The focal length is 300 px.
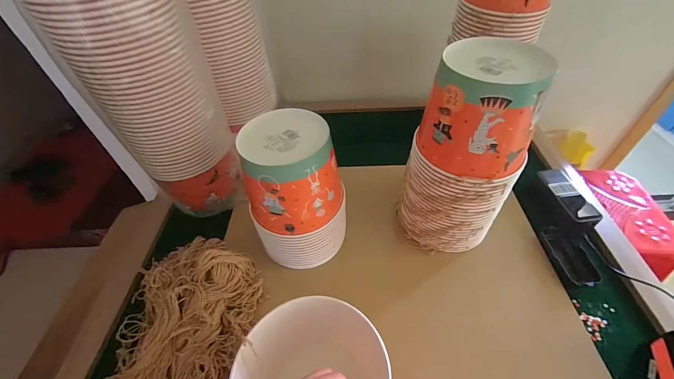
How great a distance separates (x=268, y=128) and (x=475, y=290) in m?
0.418

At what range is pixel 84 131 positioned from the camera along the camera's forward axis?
907mm

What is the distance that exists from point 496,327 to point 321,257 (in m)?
0.293

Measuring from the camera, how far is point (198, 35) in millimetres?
441

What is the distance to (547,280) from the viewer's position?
0.497m

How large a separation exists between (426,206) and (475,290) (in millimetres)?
160

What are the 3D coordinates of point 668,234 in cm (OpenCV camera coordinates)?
(80.8, 10.9, 72.1)

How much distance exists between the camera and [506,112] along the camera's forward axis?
0.341 metres

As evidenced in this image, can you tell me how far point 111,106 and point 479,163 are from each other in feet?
1.660

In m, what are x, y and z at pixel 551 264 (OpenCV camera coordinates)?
(0.374, 0.130, 0.515)

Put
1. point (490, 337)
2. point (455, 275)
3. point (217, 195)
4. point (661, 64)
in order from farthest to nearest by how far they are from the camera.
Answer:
point (661, 64)
point (217, 195)
point (455, 275)
point (490, 337)

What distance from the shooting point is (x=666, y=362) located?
0.381 meters

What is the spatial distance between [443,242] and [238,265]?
0.349m

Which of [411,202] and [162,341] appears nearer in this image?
[162,341]

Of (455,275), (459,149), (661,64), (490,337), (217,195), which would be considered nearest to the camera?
(459,149)

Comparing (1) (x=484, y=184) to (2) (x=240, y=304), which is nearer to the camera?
(1) (x=484, y=184)

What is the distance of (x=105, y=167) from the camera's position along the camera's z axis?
1.055 m

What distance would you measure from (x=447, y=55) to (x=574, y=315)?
0.438 meters

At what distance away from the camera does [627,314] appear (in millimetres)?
456

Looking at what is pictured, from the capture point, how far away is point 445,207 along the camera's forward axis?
453 mm

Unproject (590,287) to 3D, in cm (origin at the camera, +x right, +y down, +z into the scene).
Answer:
(41.0, 15.9, 47.9)

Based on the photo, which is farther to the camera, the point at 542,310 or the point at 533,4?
the point at 533,4

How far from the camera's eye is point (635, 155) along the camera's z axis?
6.058 ft
